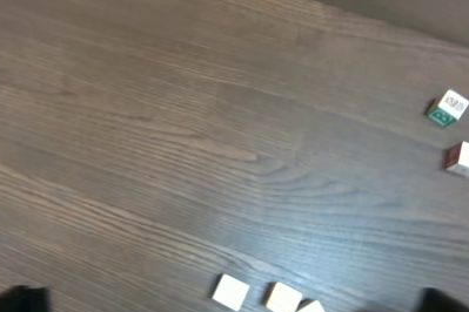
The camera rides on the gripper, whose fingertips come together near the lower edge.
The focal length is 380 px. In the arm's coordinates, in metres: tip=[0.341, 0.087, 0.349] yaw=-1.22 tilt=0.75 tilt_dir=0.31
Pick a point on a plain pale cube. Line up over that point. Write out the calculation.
Plain pale cube: at (230, 292)
Going straight down, the gripper lands at: (205, 295)
Offset right in the image ≈ 0.027 m
Offset up in the image ≈ 0.003 m
Image right, in the arm's axes = (cos(yaw), sin(yaw)) = (cos(-1.22), sin(-1.22)) = (0.344, -0.939)
Image up, in the arm's axes = (-sin(yaw), cos(yaw)) = (0.939, 0.344)
Move = offset right × image right + offset up × image up = 0.027 × (0.344, -0.939) + 0.003 × (0.939, 0.344) = (0.012, -0.024) m
Target = tip + move = (0.341, 0.087) + (0.012, -0.024) = (0.353, 0.063) m
Length of the move = √(0.012² + (-0.024)²) = 0.027 m
Lined up to begin with (within 0.02 m)? 0.027 ≥ 0.02, so no
